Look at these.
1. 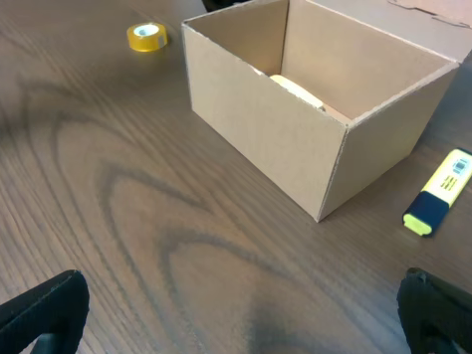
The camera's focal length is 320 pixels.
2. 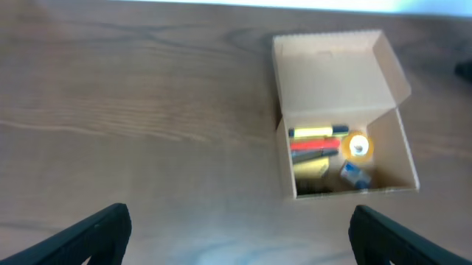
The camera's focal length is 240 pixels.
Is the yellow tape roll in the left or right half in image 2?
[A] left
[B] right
[B] right

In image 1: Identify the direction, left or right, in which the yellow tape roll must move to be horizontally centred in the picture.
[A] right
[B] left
[A] right

